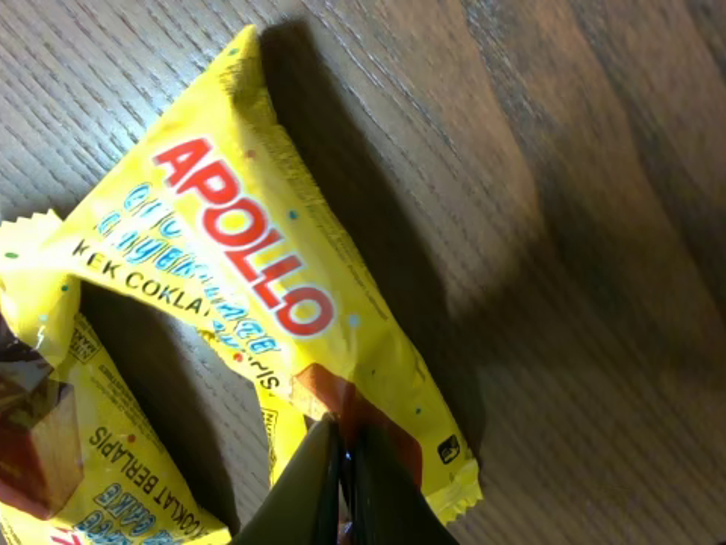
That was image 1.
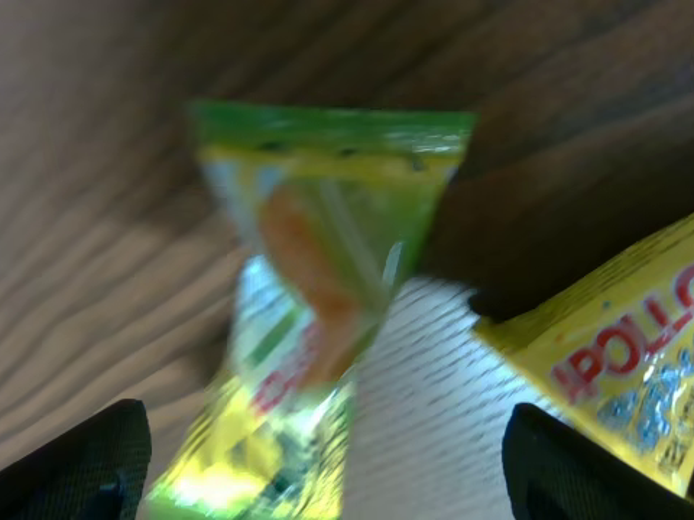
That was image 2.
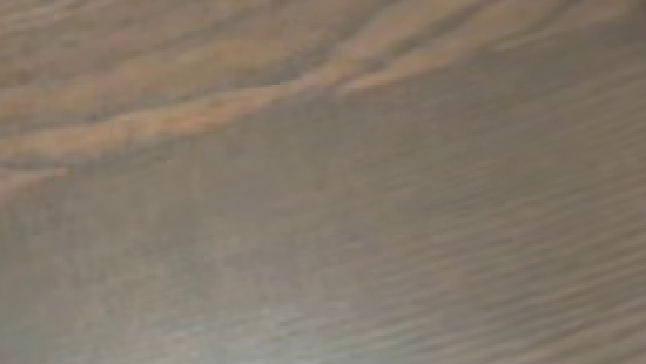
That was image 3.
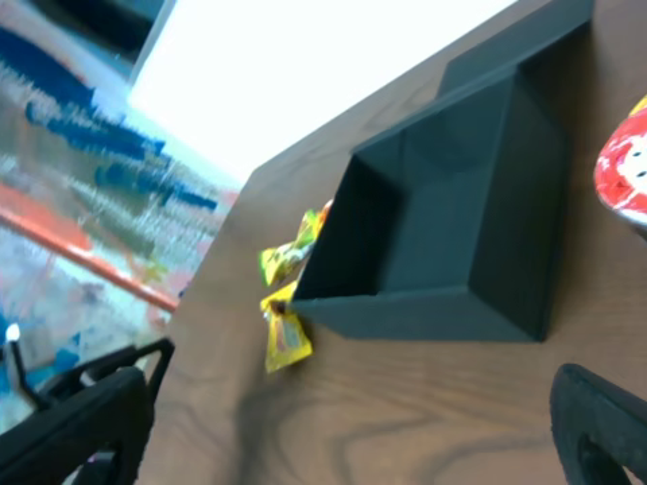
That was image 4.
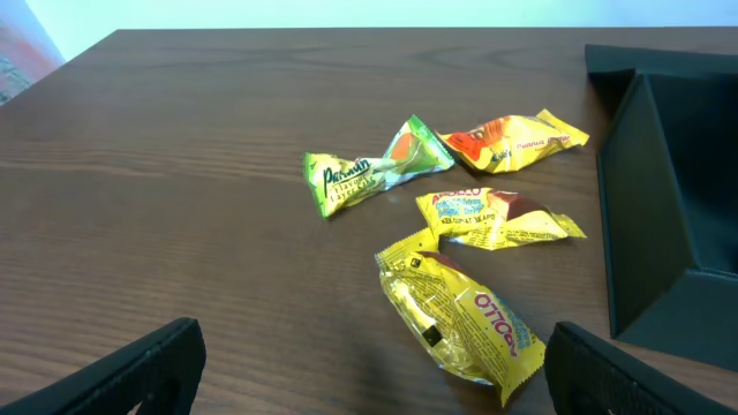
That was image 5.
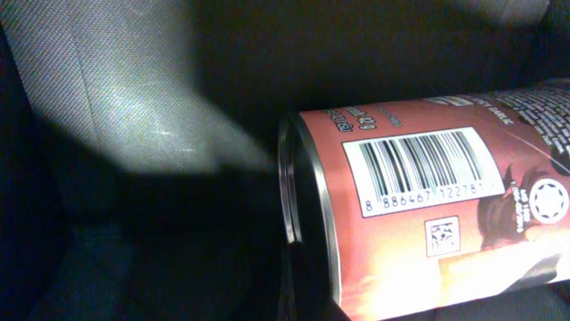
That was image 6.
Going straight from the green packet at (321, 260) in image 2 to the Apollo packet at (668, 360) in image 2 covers 7 centimeters.
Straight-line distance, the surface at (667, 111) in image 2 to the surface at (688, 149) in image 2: 1 centimeter.
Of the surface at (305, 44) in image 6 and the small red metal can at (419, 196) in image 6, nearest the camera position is the small red metal can at (419, 196) in image 6.
